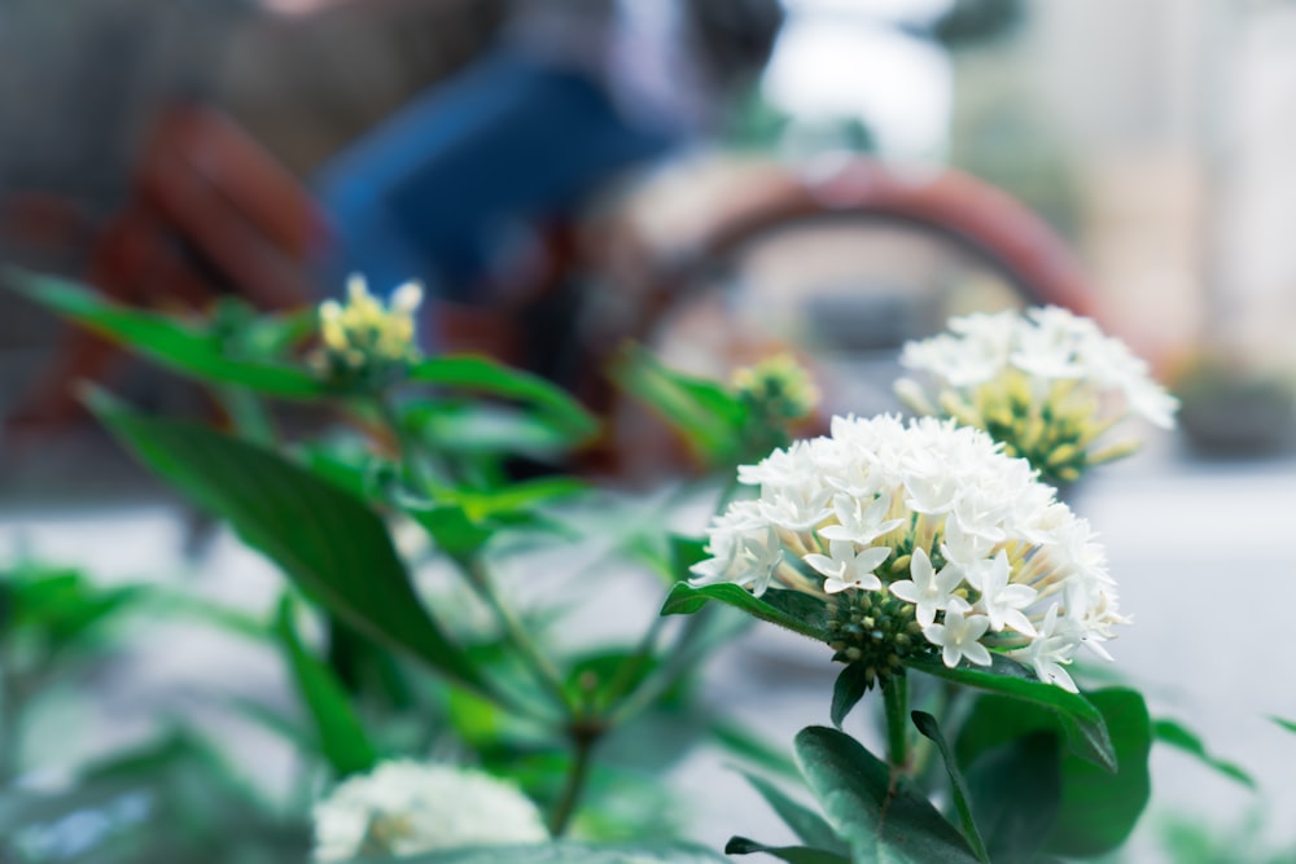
am i right that the white flower cluster in foreground at (919,548) is further from camera than the green leaf at (297,530)
=> no
Tell me the distance between the green leaf at (297,530) and the white flower cluster in foreground at (919,548). (Unit: inches) No need to be exact. Use a full sentence.
=> The white flower cluster in foreground at (919,548) lies at a distance from the green leaf at (297,530) of about 5 inches.
Checking: how far is the green stem at (519,635) from my camera right now in inches? No need to be exact. Use a full sentence.
=> The distance from the camera to the green stem at (519,635) is 13 inches.
I need the actual distance from pixel (349,346) to the plant stem at (574,776), not the on-screen one. (Unit: inches) No need to be exact. Use a full sentence.
=> A string stretched from pixel (349,346) to the plant stem at (574,776) would measure 4 inches.
I need to know: is pixel (863,465) nearer the camera than pixel (208,479) is?
=> yes
distance from camera to the plant stem at (574,776) in inches? No need to be exact. Use a full sentence.
=> The distance between the lens and the plant stem at (574,776) is 13 inches.
Compute the depth of pixel (983,403) in camera coordinates. (Unit: inches) No need to be exact. Tell me briefly.
=> The depth of pixel (983,403) is 11 inches.
What's the distance from my viewpoint to pixel (349,346) in inches? No need to be exact. Use a full sentence.
=> From where the picture was taken, pixel (349,346) is about 13 inches away.
